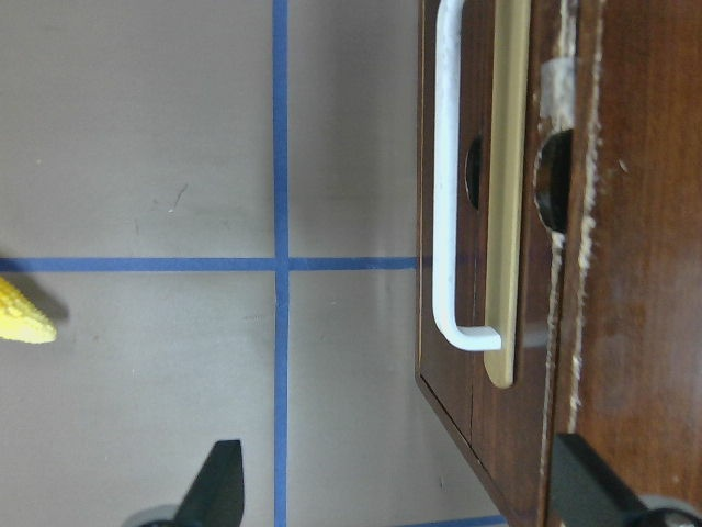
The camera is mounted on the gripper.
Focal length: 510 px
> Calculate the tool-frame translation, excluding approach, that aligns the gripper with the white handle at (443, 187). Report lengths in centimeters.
right: 2.7 centimeters, then up: 8.4 centimeters
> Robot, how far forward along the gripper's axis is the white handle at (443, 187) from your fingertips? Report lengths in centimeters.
approximately 7.9 centimeters
